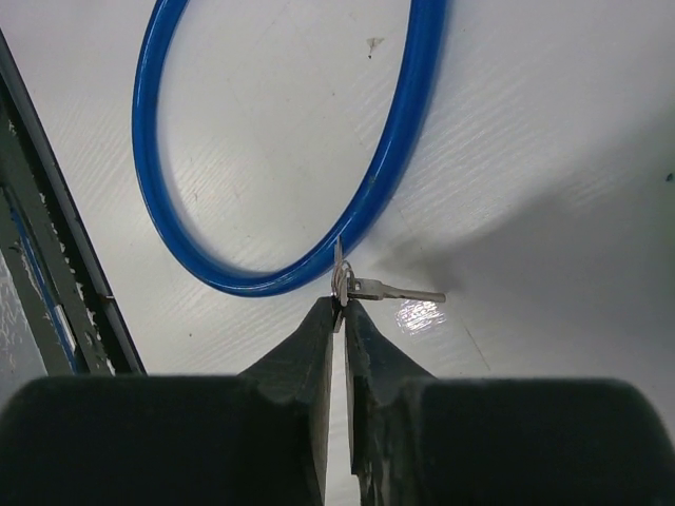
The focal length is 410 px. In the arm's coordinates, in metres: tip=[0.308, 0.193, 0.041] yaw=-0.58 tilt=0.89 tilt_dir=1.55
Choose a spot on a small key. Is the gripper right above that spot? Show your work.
Small key: at (362, 289)
Going straight down, the gripper lands at: (375, 294)
Gap right in the picture ≈ -0.001 m
Gap up in the picture ≈ 0.004 m
Picture right, in the arm's axes = (cos(yaw), sin(yaw)) = (cos(-0.58), sin(-0.58)) = (0.836, -0.548)
Picture up, in the arm's axes = (-sin(yaw), cos(yaw)) = (0.548, 0.836)
Move = gap right × picture right + gap up × picture up = -0.001 × (0.836, -0.548) + 0.004 × (0.548, 0.836) = (0.001, 0.004) m
Goal = tip + move = (0.308, 0.193) + (0.001, 0.004) = (0.309, 0.197) m
Distance to move = √(0.001² + 0.004²) = 0.004 m
Lined up (within 0.02 m)? 0.004 < 0.02, so yes
